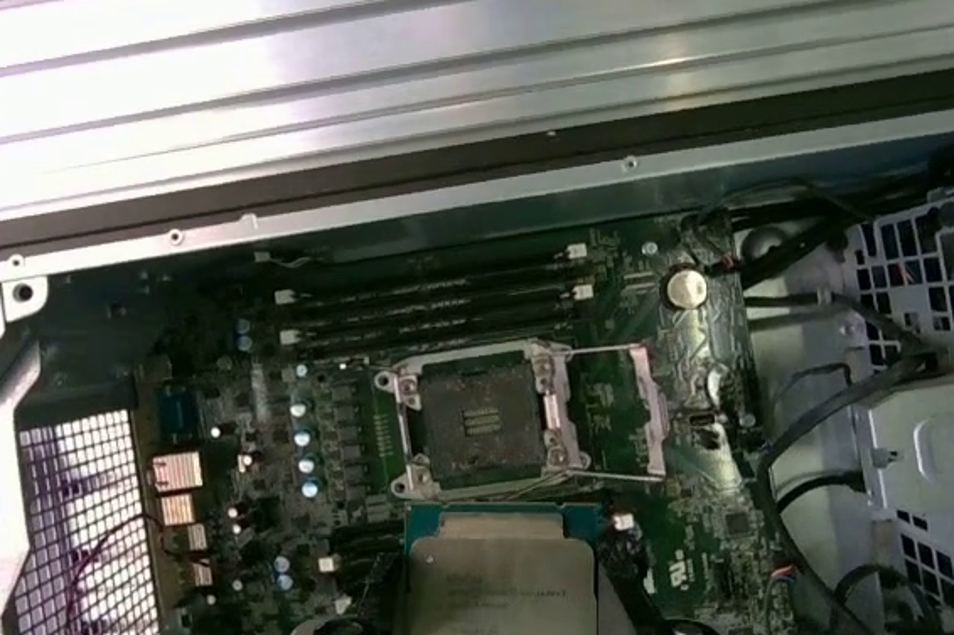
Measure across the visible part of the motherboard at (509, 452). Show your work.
True size: about 30.4 cm
Endpoints: (153, 482), (761, 431)
Size in pixels = sqrt((761 - 153)^2 + (482 - 431)^2) = 610 px
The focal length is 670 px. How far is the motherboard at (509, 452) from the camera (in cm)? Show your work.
Depth = focal length * true size / size in pixels = 670 * 30.4 / 610 = 33.4 cm
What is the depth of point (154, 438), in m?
0.33
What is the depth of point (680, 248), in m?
0.35
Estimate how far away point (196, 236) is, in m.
0.20
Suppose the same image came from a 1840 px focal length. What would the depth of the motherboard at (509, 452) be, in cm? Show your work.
Depth = focal length * true size / size in pixels = 1840 * 30.4 / 610 = 91.7 cm
